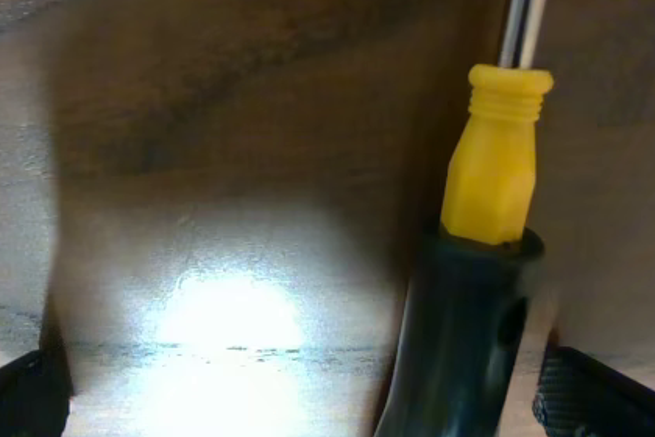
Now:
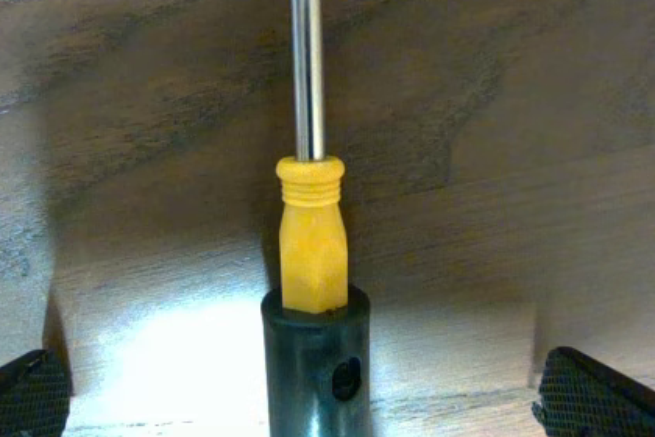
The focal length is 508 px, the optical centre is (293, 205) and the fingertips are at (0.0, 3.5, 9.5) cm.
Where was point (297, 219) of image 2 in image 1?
[485, 135]
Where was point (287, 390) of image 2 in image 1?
[442, 326]
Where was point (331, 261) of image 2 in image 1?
[520, 188]
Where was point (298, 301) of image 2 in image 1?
[473, 229]
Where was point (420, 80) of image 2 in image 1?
out of view
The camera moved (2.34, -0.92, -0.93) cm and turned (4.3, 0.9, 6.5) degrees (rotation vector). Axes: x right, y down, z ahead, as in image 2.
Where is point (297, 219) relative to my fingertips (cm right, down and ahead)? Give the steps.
Same point in image 1: (485, 135)
Lens distortion: small
Without the rotation = (485, 135) rotated by (-4.3, -0.9, -6.5) degrees = (467, 153)
Parallax in x = 467 - 297 = 170 px
Pixels from centre = 467 - 293 = 174 px
Depth = (focal length * move right - pixels from centre * move ahead) / parallax = (508 * 2.34 - 174 * (-0.93)) / 170 = (1188.72 - (-161.82)) / 170 = 1350.54 / 170 = 7.9 cm
Right of the camera = (x - centre x) * depth / focal length = (297 - 293) * 7.9 / 508 = 0.1 cm
Down from the camera = (y - centre y) * depth / focal length = (219 - 205) * 7.9 / 508 = 0.2 cm
From the fingertips = (right, down, depth) - fingertips = (0.1, 0.2, 7.9) - (0.0, 3.5, 9.5) = (0.1, -3.3, -1.6) cm
Between the fingers? no
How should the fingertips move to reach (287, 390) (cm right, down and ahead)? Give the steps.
Same point in image 1: (442, 326)
Lens distortion: small
Without the rotation = (442, 326) rotated by (-4.3, -0.9, -6.5) degrees = (451, 349)
Parallax in x = 451 - 287 = 164 px
Pixels from centre = 451 - 293 = 158 px
Depth = (focal length * move right - pixels from centre * move ahead) / parallax = (508 * 2.34 - 158 * (-0.93)) / 164 = (1188.72 - (-146.94)) / 164 = 1335.66 / 164 = 8.1 cm
Right of the camera = (x - centre x) * depth / focal length = (287 - 293) * 8.1 / 508 = -0.1 cm
Down from the camera = (y - centre y) * depth / focal length = (390 - 205) * 8.1 / 508 = 2.9 cm
From the fingertips = (right, down, depth) - fingertips = (-0.1, 2.9, 8.1) - (0.0, 3.5, 9.5) = (-0.1, -0.6, -1.4) cm
Between the fingers? yes
